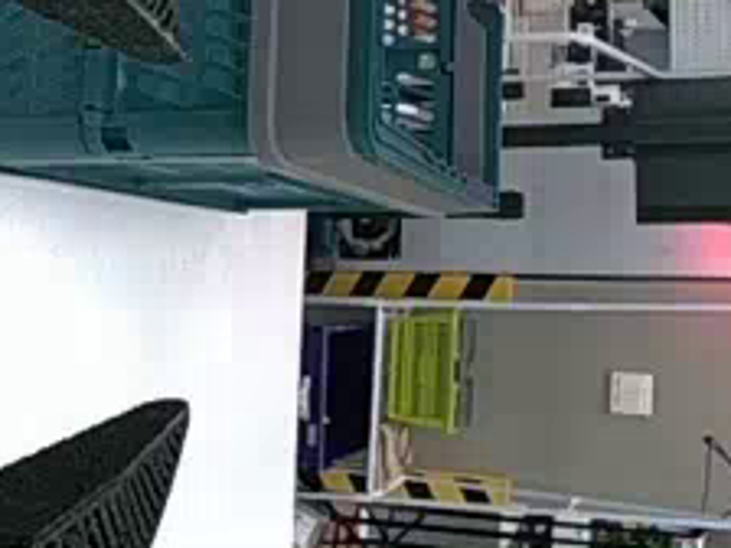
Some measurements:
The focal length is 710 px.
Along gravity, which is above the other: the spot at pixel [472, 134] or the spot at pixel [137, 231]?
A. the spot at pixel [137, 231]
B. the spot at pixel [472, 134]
B
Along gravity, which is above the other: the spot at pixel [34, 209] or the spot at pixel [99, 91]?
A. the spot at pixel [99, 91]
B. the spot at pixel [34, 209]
A
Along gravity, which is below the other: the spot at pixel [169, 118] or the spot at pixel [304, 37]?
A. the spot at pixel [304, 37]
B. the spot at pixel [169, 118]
B
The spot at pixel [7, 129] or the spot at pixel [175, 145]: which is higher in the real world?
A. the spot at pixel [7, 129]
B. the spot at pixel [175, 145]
B
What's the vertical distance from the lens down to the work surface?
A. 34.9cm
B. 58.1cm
A
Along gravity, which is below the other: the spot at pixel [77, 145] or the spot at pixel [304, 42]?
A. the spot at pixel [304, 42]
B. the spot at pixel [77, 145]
B
